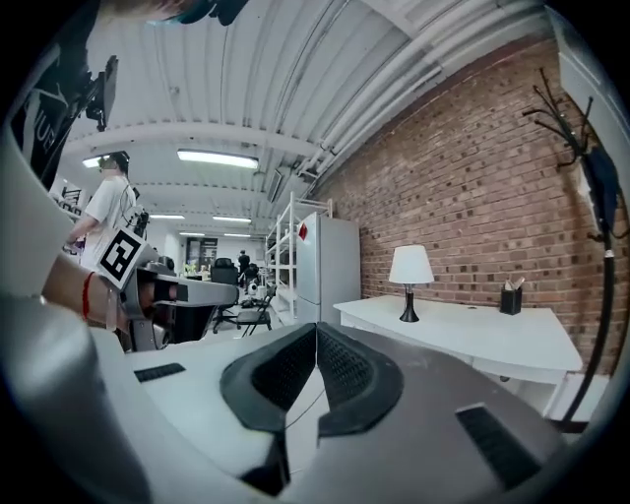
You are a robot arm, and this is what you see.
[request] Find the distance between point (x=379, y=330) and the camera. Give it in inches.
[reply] I'd estimate 25.1 in.
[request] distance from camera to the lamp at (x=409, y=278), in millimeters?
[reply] Depth: 570 mm.
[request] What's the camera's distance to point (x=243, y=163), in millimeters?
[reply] Somewhere near 1879 mm.
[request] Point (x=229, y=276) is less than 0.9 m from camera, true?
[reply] No
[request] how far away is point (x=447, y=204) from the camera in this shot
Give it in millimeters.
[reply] Around 812 mm.
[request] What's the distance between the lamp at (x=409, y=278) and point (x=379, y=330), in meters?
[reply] approx 0.292 m
